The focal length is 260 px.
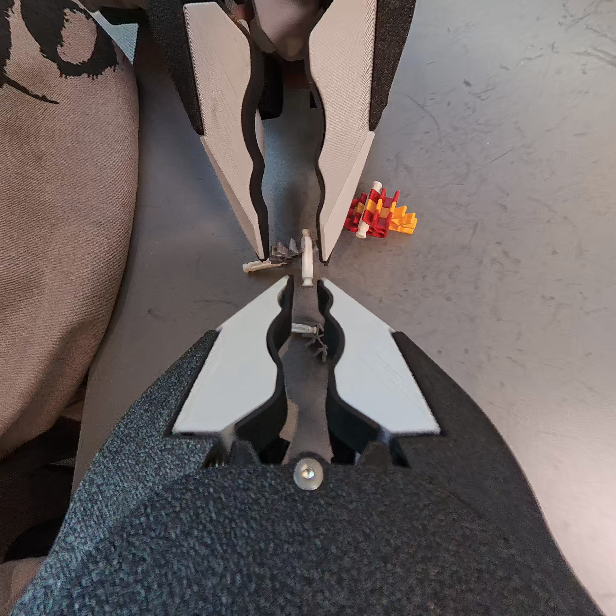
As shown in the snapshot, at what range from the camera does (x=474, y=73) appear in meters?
0.162

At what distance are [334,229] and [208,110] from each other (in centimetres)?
7.6

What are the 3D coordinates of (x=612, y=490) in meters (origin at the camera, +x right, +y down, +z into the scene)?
(0.146, 0.088, 0.124)

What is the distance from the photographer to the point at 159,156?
209 mm

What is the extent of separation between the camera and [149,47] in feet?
0.737

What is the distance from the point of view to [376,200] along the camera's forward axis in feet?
0.488

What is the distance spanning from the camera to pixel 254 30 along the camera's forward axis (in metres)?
0.116

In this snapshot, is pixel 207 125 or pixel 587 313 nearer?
pixel 207 125

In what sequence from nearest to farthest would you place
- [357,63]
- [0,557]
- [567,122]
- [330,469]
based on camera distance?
[330,469], [357,63], [567,122], [0,557]

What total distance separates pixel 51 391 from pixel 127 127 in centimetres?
20.5

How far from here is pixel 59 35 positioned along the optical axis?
172 mm

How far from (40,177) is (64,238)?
39 millimetres

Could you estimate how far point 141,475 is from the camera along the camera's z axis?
55 millimetres

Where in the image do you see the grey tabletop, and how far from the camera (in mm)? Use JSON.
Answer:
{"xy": [500, 300], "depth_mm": 145}

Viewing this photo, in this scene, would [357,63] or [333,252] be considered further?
[333,252]

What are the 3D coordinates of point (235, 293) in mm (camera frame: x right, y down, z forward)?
(-51, -10, 180)

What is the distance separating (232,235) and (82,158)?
0.382 ft

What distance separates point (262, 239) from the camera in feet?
0.469
